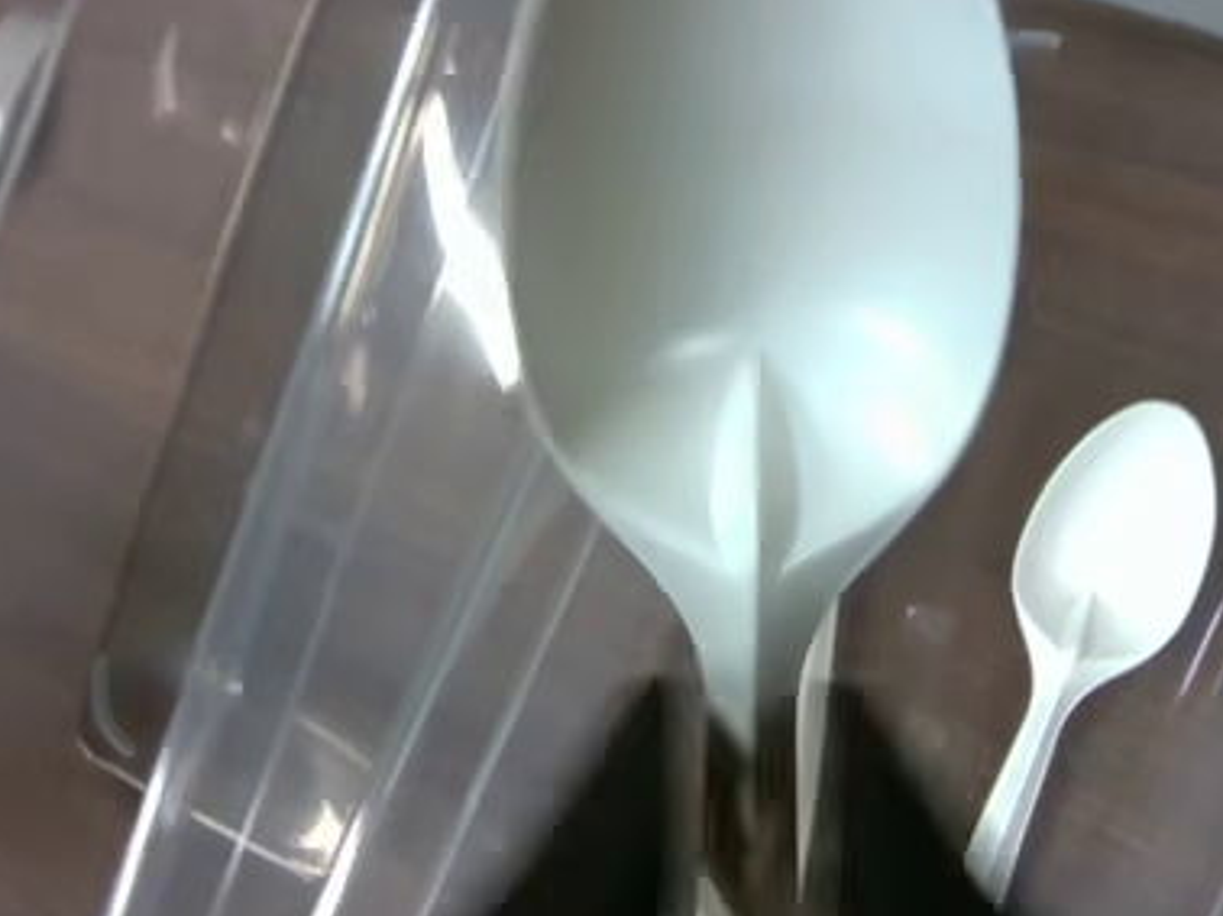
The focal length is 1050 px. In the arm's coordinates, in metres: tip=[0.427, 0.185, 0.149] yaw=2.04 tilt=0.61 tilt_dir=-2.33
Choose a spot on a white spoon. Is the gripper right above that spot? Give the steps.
White spoon: at (761, 250)
Where the gripper would land: (748, 728)
Gap right in the image ≈ 0.004 m
Gap up in the image ≈ 0.041 m
Image right, in the arm's axes = (cos(yaw), sin(yaw)) = (cos(2.04), sin(2.04)) = (-0.452, 0.892)
Image up, in the arm's axes = (-sin(yaw), cos(yaw)) = (-0.892, -0.452)
Move = gap right × image right + gap up × image up = 0.004 × (-0.452, 0.892) + 0.041 × (-0.892, -0.452) = (-0.038, -0.015) m
Goal = tip + move = (0.427, 0.185) + (-0.038, -0.015) = (0.389, 0.170) m
Length of the move = √((-0.038)² + (-0.015)²) = 0.041 m
Lined up (within 0.02 m)? 0.041 ≥ 0.02, so no
